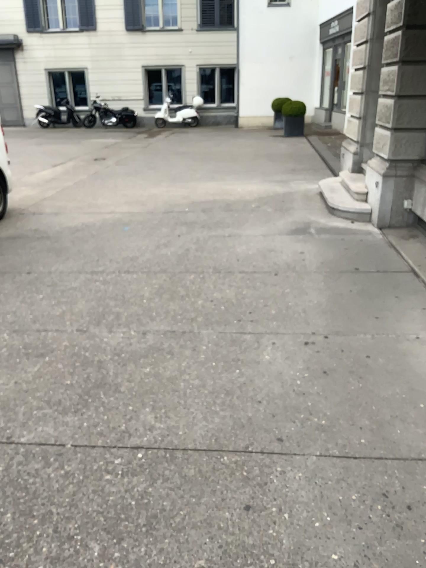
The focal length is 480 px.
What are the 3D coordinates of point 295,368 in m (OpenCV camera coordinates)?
(0.48, 0.53, 2.79)

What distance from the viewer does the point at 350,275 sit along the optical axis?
13.5 feet

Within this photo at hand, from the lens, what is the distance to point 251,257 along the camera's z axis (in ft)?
15.2

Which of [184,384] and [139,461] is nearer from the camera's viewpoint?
[139,461]

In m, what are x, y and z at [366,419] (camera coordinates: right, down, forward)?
(0.75, 0.69, 2.33)

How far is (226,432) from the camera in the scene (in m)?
2.28

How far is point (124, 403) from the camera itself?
252cm

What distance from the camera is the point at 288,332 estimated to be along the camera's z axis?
3205 millimetres

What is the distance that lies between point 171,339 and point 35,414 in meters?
1.00

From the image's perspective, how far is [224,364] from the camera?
2.86 metres

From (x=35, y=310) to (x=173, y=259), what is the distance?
1445 millimetres

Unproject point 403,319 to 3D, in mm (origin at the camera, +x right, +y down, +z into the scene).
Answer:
(1331, 290, 3314)

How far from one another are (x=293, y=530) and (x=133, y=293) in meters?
2.52

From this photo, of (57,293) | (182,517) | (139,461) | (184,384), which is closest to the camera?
(182,517)

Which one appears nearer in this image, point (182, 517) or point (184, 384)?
point (182, 517)

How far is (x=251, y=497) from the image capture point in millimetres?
1905

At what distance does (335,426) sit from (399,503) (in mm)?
485

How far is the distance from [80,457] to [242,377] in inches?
38.6

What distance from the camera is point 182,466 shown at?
2086 mm

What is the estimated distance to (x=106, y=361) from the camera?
2.94m

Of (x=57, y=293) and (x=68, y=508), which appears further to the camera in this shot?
(x=57, y=293)

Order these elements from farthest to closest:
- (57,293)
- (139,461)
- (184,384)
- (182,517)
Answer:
1. (57,293)
2. (184,384)
3. (139,461)
4. (182,517)

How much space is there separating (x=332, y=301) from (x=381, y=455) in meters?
1.66
